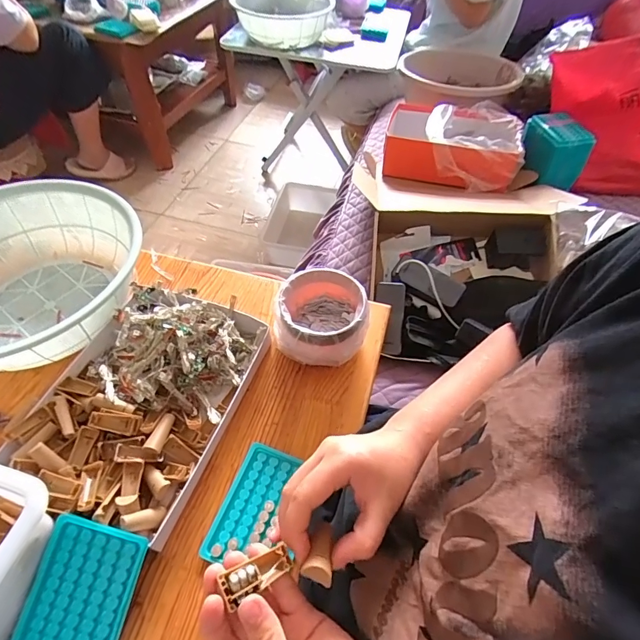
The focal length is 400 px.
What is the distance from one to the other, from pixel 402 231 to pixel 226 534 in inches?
24.07

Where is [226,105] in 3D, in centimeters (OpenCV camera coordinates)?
(-50.5, -115.3, 214.5)

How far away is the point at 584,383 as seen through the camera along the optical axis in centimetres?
22.0

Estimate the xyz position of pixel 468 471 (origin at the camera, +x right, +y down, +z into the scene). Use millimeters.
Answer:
(93, 95, 250)

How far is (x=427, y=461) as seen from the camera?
0.299 m

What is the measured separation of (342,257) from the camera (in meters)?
0.848

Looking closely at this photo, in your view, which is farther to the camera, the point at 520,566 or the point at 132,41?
the point at 132,41

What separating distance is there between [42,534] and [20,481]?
2.49 inches

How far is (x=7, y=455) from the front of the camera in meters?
0.435

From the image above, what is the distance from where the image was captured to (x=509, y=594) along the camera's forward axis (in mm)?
194

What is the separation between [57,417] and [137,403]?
8.7 centimetres

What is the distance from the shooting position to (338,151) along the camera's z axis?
1.685m

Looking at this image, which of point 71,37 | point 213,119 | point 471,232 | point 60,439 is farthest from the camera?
point 213,119

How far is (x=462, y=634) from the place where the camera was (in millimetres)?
211

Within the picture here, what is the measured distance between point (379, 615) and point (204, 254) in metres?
1.377

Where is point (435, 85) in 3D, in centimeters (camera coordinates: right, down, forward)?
(30.1, -61.1, 104.2)

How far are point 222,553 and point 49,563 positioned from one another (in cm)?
16.4

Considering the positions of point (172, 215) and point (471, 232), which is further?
point (172, 215)

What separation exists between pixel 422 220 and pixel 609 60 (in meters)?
0.660

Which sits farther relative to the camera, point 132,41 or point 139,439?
point 132,41

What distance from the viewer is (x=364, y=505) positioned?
292mm

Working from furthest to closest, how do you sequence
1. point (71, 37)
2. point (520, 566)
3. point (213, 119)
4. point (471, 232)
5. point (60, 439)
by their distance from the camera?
point (213, 119), point (71, 37), point (471, 232), point (60, 439), point (520, 566)

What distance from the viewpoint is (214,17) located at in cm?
180.0
